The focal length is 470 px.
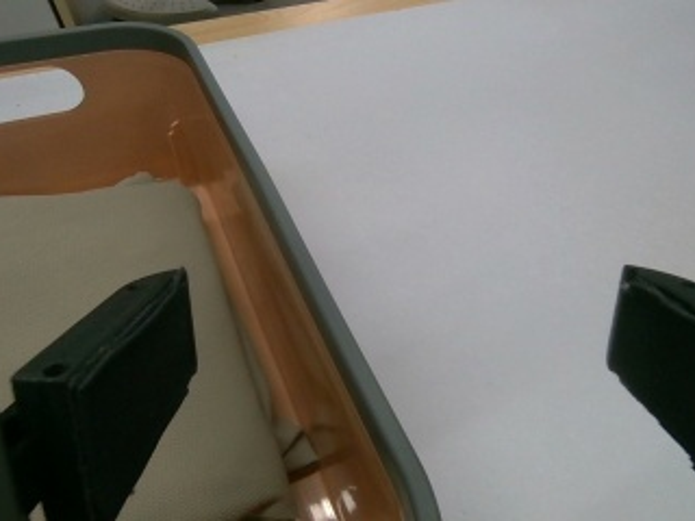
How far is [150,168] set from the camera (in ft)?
0.856

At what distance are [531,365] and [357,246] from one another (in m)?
0.102

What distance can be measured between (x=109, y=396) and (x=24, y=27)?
1460mm

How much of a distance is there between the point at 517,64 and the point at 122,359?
0.403 meters

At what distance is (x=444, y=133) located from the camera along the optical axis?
31.9cm

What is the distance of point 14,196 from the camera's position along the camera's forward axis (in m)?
0.220

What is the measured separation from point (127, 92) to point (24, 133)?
0.175ft

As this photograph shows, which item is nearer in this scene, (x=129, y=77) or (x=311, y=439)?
(x=311, y=439)

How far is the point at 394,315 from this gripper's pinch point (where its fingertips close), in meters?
0.112

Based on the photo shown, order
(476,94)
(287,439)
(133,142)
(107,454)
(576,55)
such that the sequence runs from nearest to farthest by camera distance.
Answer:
(107,454) < (287,439) < (133,142) < (476,94) < (576,55)

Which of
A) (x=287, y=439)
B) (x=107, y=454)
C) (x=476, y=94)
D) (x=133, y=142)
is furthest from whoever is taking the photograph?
(x=476, y=94)

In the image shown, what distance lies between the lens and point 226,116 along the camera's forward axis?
171mm

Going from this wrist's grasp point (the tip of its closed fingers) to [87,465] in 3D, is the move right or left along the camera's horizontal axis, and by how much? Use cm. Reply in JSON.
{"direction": "left", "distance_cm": 4.4}

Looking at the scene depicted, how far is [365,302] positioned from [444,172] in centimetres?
11.2

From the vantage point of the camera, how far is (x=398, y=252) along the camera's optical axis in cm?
24.8

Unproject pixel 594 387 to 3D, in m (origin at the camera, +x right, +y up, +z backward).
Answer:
(0.106, -0.055, -0.201)

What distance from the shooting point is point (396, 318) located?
0.221 m

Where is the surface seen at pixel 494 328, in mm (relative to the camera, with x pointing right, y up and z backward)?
(69, -32, -219)

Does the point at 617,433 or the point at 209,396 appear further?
the point at 617,433

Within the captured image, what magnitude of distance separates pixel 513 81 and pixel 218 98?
0.271 metres

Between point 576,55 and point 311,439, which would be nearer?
point 311,439

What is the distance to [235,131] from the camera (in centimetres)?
16.5

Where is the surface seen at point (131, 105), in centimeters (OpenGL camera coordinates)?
(-11.0, 7.9, -23.7)

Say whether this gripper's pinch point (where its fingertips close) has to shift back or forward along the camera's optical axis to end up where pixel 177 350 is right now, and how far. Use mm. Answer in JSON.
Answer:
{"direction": "back", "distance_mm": 29}

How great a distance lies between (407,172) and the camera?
291mm

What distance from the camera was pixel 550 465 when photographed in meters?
0.180

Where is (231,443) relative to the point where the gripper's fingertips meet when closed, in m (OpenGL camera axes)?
(-0.047, -0.051, -0.034)
